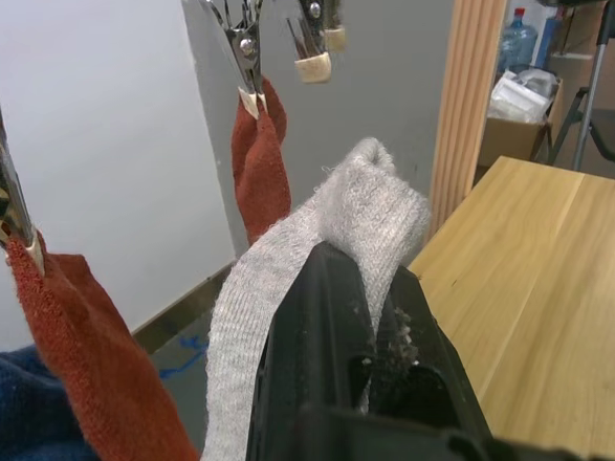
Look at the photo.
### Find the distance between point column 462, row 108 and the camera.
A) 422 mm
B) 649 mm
A

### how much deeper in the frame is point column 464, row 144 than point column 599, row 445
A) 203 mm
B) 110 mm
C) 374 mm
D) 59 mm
A

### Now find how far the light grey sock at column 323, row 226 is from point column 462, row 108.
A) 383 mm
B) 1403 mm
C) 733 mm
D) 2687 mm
A

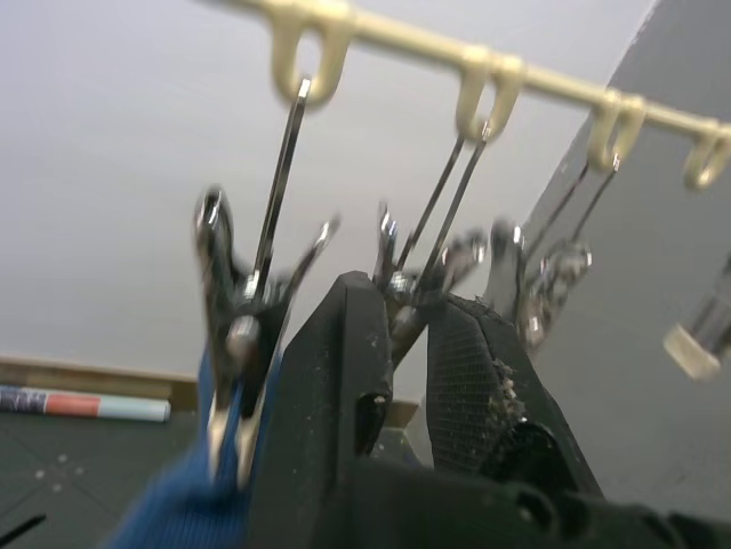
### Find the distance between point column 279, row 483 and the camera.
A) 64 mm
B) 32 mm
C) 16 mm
A

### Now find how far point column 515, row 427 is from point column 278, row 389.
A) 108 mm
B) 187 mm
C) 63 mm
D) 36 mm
D

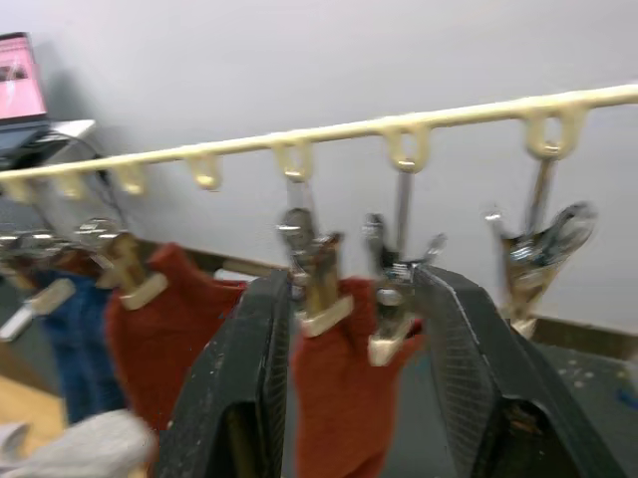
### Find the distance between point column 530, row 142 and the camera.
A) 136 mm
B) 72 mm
A

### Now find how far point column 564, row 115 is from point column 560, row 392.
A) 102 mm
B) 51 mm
A

